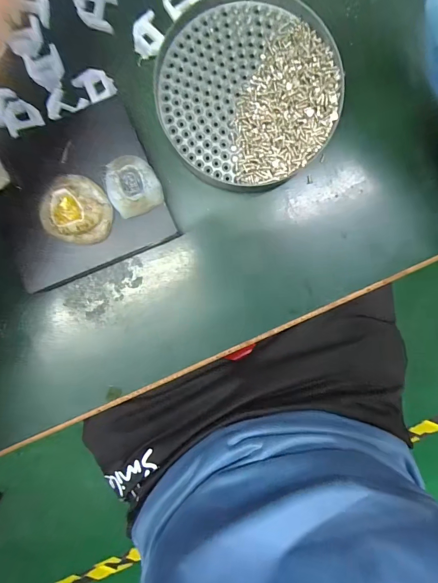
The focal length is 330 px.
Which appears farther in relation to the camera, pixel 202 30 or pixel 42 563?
pixel 42 563

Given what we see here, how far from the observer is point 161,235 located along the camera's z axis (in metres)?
0.213

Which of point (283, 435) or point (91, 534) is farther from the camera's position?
point (91, 534)

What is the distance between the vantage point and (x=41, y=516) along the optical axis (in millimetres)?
1440

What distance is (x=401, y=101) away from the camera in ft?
0.735

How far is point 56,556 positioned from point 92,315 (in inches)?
73.13

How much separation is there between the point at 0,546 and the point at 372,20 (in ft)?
6.225

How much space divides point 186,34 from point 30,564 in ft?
6.482

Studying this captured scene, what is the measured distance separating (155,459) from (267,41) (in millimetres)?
440

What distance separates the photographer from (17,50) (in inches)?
8.40

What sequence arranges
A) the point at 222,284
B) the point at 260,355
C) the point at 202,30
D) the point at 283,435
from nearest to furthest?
the point at 202,30 < the point at 222,284 < the point at 283,435 < the point at 260,355

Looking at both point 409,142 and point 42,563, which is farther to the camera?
point 42,563

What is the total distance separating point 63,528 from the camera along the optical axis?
152.9 cm

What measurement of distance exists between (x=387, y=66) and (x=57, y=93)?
0.723 ft

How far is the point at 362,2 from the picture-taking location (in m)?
0.219

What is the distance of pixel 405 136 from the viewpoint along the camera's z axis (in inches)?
9.05

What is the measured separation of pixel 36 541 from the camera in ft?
4.743

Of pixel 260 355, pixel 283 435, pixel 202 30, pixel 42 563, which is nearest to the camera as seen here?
pixel 202 30

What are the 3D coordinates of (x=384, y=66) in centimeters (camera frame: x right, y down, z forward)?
(11.1, -15.1, 22.3)

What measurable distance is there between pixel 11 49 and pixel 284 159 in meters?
0.187

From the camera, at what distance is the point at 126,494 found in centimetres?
43.9

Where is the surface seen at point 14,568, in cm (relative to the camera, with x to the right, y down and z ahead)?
(-85.1, 115.1, 138.4)

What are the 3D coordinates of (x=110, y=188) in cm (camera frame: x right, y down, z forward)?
(-6.6, -6.3, 20.3)
